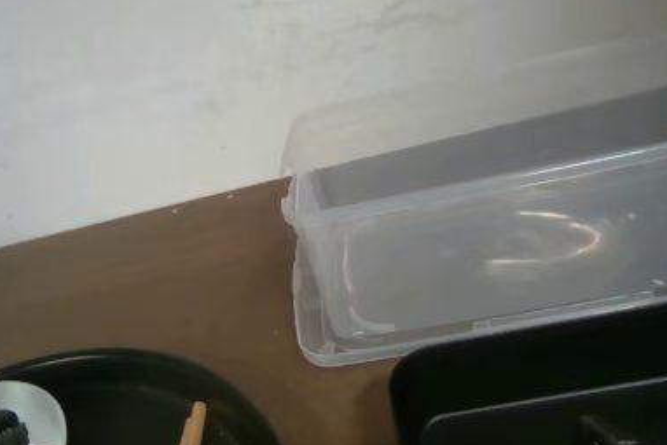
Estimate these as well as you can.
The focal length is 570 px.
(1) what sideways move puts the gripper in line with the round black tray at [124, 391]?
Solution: left: 11.2 centimeters
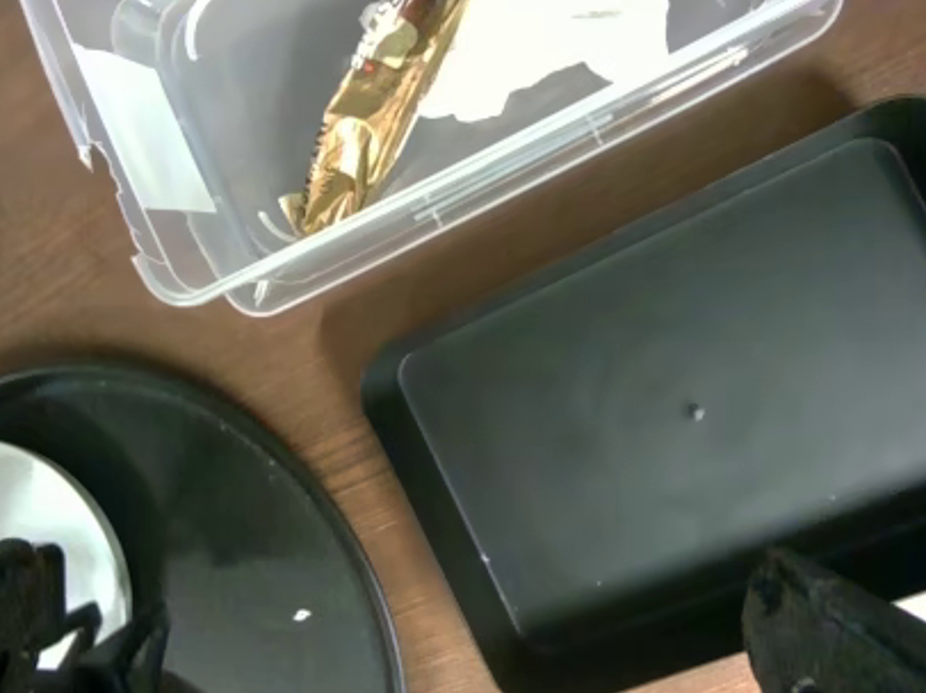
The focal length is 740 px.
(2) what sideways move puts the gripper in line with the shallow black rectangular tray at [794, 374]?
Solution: right: 18.2 centimeters
